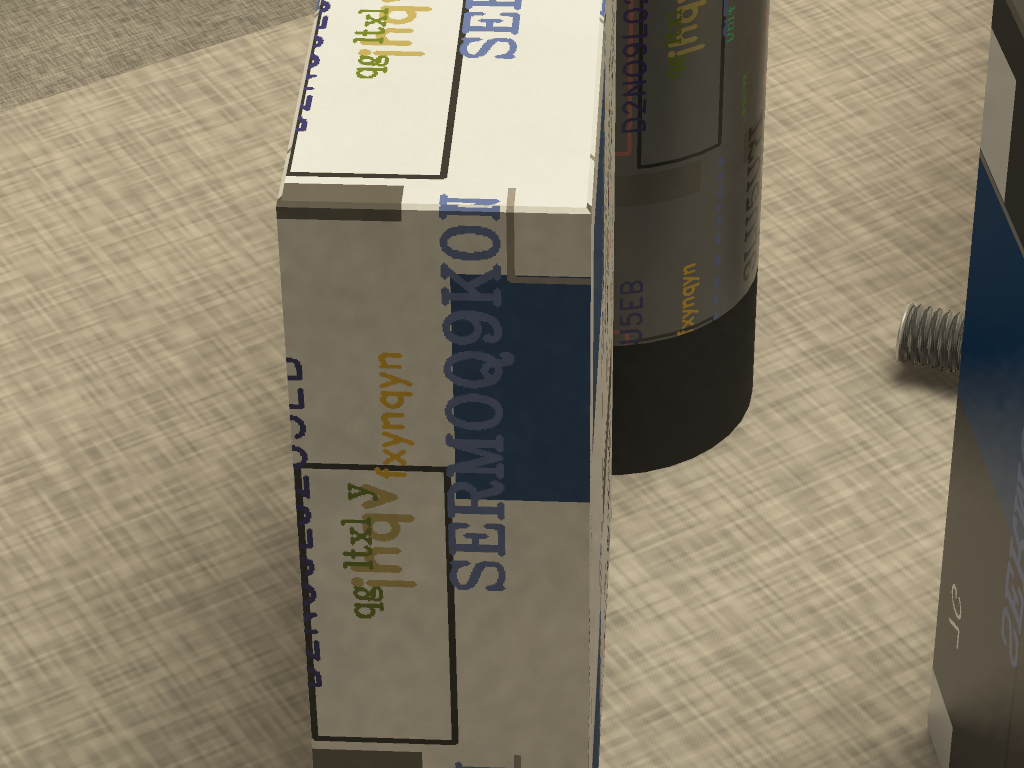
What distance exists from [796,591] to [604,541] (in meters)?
0.068

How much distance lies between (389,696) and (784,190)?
12.57 inches

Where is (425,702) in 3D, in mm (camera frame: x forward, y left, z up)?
(620, 17, -61)

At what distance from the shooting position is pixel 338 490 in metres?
0.589

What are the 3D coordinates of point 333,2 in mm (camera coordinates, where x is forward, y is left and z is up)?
(604, 33, 71)

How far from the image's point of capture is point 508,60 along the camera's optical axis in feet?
1.926

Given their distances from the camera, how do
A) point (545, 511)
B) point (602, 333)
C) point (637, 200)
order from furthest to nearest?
point (637, 200)
point (602, 333)
point (545, 511)

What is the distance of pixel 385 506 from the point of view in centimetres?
59.1

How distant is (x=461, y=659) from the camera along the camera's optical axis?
61.3cm

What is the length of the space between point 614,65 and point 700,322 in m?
0.104

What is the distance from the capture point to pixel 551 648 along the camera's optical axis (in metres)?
0.610

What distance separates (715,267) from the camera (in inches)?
30.52

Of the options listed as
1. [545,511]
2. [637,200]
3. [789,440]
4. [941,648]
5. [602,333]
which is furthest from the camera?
[789,440]

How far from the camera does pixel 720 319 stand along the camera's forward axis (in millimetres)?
787

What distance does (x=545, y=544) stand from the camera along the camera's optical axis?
23.39 inches

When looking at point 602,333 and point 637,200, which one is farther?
point 637,200

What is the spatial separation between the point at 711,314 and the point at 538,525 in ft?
0.660

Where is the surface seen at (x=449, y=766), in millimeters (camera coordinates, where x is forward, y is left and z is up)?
(630, 12, -74)

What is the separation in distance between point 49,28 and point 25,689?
63.25 inches

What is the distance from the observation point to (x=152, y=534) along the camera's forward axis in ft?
2.577

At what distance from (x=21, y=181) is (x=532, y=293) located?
379mm

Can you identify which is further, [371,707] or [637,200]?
[637,200]
